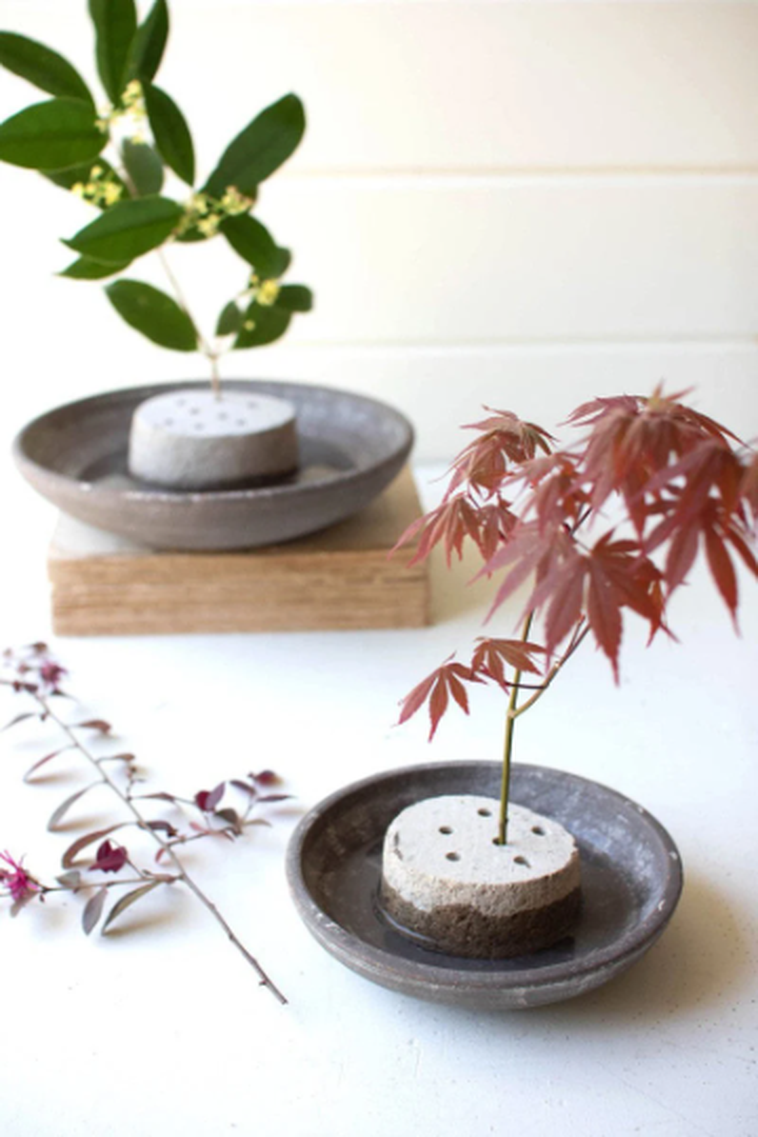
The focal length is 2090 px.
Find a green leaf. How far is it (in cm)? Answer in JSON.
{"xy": [127, 230], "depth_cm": 104.2}
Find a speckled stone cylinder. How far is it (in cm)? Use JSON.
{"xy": [479, 879], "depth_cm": 78.9}
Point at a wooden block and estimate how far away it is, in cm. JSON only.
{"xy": [243, 582], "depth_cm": 108.5}
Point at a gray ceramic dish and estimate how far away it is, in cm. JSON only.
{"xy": [232, 514], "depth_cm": 104.8}
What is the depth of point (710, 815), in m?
0.912
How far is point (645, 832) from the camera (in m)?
0.833
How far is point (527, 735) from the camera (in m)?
0.976
